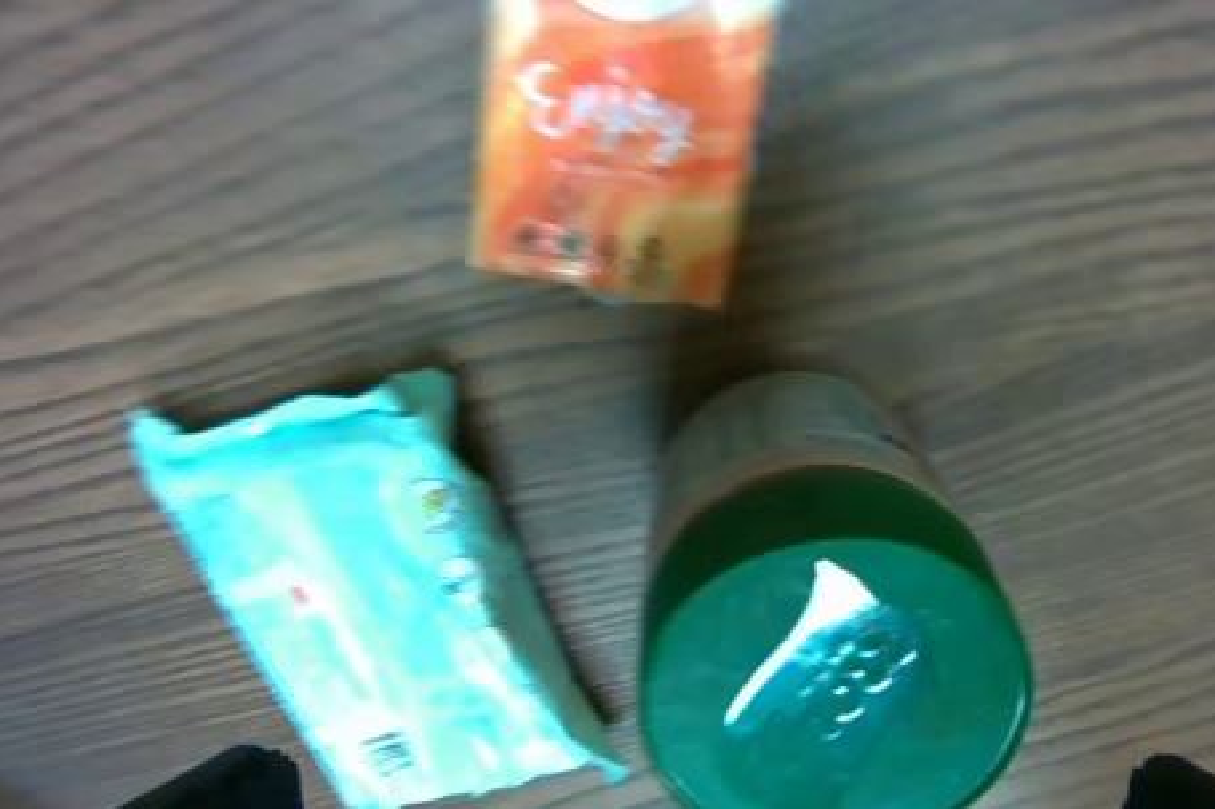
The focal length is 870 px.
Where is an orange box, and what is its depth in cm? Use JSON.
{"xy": [623, 134], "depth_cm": 16.1}
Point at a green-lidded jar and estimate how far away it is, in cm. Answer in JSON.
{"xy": [839, 650], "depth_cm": 13.6}
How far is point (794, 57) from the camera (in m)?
0.177
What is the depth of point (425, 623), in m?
0.203
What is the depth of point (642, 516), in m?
0.221
